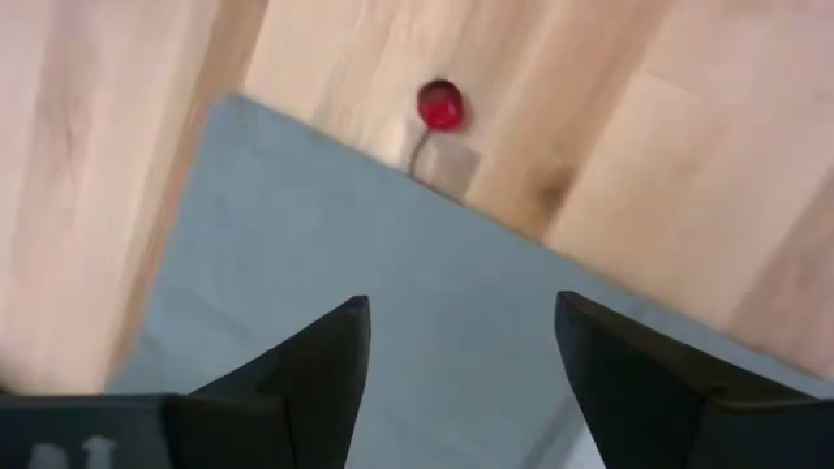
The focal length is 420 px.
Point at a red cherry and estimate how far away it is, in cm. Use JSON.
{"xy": [441, 111], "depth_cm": 18.6}
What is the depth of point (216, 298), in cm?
24.7
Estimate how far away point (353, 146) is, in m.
0.215
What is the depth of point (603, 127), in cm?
18.8
